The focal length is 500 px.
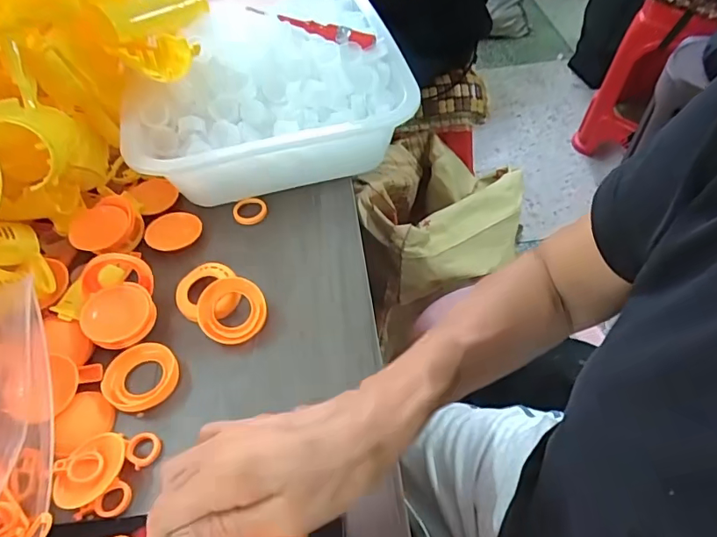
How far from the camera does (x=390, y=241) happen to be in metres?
0.80

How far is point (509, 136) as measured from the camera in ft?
5.30

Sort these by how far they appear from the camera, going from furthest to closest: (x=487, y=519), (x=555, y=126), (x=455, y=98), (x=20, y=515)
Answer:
(x=555, y=126) > (x=455, y=98) > (x=487, y=519) > (x=20, y=515)

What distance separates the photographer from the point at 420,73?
40.00 inches

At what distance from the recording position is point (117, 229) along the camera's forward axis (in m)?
0.49

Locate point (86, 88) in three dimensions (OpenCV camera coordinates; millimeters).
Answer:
(-267, -177, 496)

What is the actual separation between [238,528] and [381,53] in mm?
472

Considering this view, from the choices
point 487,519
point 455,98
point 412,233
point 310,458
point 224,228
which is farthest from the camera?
point 455,98

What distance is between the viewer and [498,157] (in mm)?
1589

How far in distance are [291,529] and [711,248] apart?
223 millimetres

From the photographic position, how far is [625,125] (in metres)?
1.46

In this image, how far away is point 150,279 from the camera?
458 millimetres

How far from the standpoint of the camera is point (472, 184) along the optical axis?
44.31 inches

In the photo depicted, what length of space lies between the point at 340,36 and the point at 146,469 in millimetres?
459

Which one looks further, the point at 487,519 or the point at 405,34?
the point at 405,34

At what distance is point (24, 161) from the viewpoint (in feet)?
1.46

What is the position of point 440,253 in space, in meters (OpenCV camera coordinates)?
(0.135, -0.025, 0.807)

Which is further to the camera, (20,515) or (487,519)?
(487,519)

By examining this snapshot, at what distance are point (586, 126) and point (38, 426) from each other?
1.55m

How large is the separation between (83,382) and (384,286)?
1.710 ft

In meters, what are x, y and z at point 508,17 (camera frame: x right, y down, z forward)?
(0.556, -0.930, 1.831)

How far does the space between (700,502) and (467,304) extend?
17.6 cm

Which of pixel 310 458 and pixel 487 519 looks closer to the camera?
pixel 310 458
